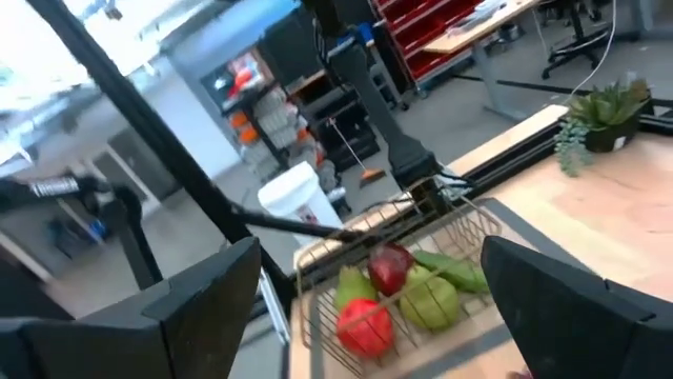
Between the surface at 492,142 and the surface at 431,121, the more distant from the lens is the surface at 431,121.
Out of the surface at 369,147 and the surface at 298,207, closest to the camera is the surface at 298,207.
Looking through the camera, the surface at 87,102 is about 4.3 m away.
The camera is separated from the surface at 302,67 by 4.2 m.
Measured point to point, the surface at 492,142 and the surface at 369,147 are 2.9 m apart.
